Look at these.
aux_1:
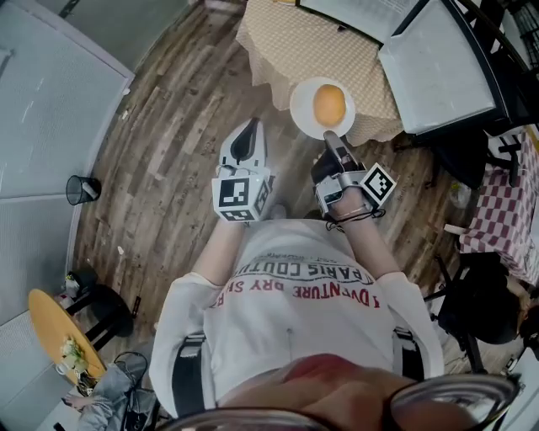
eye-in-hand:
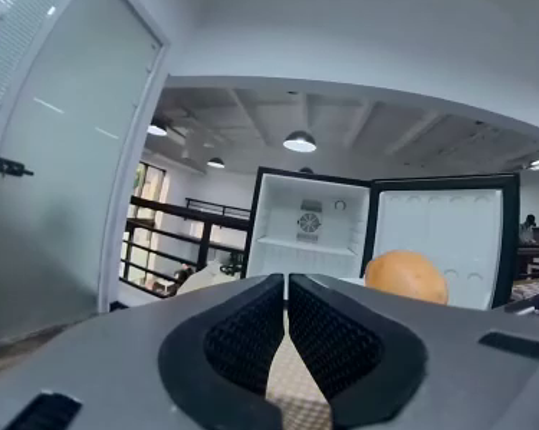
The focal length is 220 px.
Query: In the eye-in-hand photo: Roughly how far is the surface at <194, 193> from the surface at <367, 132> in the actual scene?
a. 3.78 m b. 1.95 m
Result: a.
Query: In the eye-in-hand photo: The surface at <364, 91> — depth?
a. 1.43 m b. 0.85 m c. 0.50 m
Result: a.
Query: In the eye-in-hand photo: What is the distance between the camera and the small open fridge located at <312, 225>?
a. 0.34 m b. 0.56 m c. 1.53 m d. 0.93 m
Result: d.
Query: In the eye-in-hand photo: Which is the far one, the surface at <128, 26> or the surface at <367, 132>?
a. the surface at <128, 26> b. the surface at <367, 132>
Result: b.
